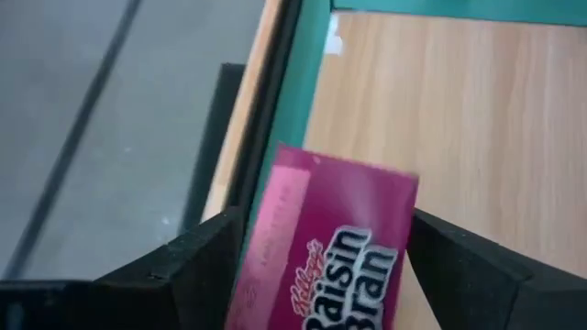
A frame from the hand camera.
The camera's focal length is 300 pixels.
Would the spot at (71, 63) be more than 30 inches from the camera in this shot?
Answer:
Yes.
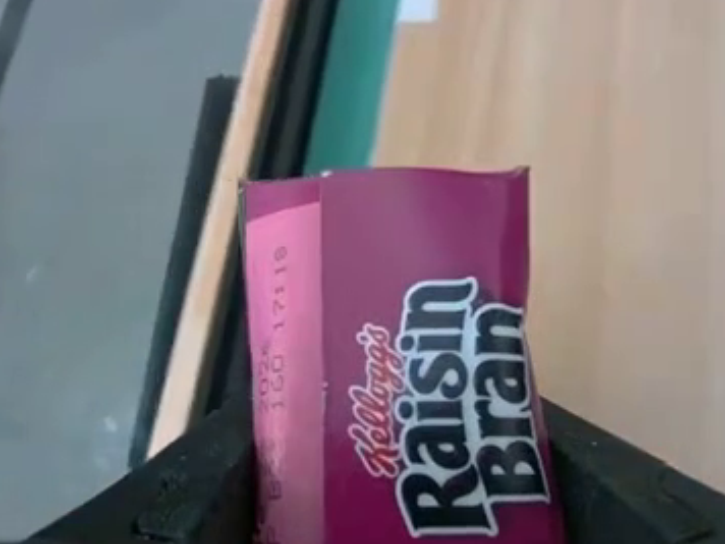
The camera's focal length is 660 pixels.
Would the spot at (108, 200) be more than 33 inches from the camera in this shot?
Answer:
Yes.
